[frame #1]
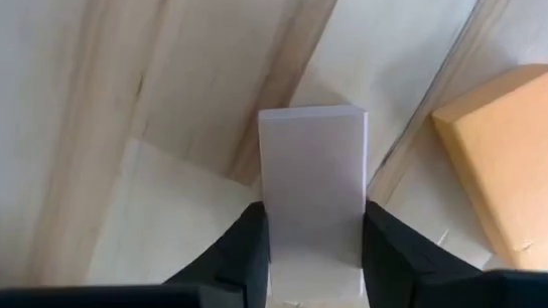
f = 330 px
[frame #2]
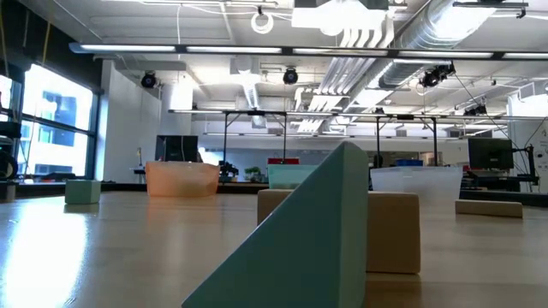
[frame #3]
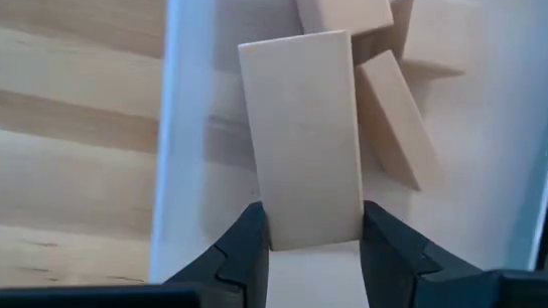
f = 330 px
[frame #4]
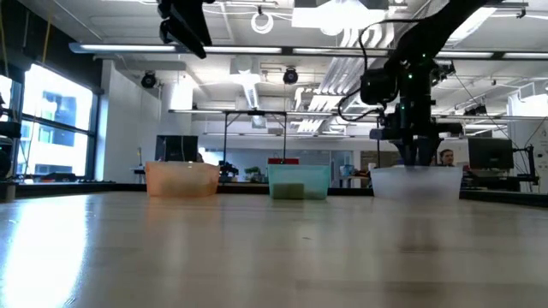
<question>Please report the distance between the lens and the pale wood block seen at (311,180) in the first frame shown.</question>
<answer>9.3 centimeters</answer>
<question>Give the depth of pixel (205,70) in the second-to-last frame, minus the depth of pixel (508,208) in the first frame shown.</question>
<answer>5.8 centimeters</answer>
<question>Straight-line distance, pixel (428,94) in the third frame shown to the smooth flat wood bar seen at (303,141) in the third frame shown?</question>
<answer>10.6 centimeters</answer>
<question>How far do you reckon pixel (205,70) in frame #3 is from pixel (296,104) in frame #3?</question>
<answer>7.6 centimeters</answer>
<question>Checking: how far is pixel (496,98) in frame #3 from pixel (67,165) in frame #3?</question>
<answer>22.1 centimeters</answer>
